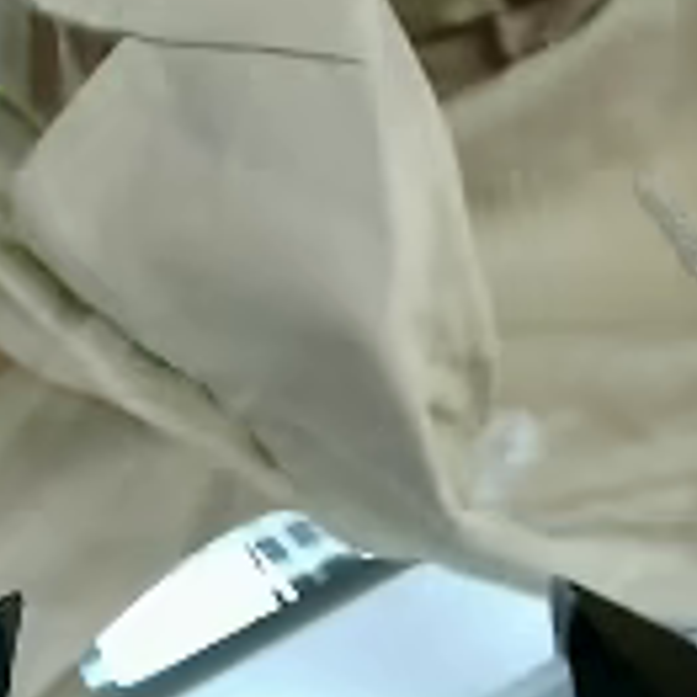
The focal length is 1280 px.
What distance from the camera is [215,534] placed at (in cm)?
33.9

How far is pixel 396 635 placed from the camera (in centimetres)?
40.1

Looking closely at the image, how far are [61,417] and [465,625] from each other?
163 millimetres

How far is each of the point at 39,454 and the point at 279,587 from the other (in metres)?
0.098

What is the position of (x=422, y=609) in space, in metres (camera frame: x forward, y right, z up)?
(0.403, 0.024, -0.083)

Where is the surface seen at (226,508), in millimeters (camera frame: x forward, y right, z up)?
(338, -33, -43)

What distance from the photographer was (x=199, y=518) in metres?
0.335

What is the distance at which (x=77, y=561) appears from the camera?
12.50 inches

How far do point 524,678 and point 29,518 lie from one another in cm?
19.3

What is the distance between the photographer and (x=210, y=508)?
335 millimetres

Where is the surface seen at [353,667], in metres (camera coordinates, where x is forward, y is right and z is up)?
(0.397, 0.002, -0.100)

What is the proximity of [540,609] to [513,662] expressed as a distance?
0.020m

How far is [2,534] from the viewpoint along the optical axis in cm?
31.0

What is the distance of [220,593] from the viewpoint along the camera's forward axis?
1.218 ft

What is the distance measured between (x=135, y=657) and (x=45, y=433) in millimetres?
86

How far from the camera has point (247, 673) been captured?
38.1 centimetres

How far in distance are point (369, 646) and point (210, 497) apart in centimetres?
9.4

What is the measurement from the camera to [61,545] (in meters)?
0.315
